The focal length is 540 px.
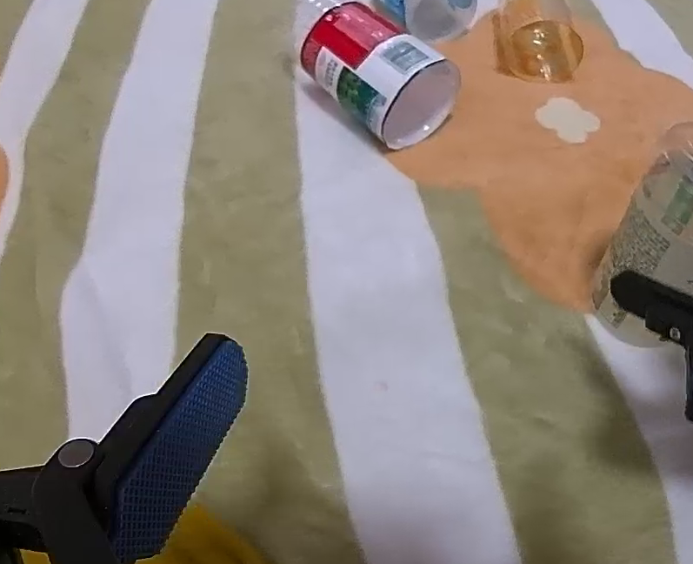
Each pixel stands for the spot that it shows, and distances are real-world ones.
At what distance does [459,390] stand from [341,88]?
7.70 inches

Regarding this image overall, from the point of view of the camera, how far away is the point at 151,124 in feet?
1.133

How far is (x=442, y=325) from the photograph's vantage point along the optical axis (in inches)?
10.35

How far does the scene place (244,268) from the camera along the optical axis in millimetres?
284

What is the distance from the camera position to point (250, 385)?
24.8cm

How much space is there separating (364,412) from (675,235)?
15.8cm

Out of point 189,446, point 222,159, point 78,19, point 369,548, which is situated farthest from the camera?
point 78,19

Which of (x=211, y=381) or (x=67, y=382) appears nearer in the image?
(x=211, y=381)

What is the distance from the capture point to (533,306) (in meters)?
0.266

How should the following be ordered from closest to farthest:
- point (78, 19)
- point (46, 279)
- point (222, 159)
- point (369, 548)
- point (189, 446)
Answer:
1. point (189, 446)
2. point (369, 548)
3. point (46, 279)
4. point (222, 159)
5. point (78, 19)

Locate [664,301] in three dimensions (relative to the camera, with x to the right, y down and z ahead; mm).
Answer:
(123, 11, 184)

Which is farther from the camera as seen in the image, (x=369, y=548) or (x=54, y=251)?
(x=54, y=251)

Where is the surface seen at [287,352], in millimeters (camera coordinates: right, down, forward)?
(-29, 34, 258)

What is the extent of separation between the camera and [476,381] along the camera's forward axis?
24.7cm

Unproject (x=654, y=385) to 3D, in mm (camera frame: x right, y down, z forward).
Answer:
(152, 58, 237)

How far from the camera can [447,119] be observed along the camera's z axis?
33.9cm

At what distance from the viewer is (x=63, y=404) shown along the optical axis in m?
0.241

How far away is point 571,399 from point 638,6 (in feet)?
1.307

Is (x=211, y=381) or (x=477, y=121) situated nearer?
(x=211, y=381)

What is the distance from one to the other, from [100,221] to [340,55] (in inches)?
7.15

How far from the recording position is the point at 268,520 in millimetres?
218

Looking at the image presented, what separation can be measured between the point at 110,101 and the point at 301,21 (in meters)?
0.156

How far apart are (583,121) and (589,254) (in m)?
0.114
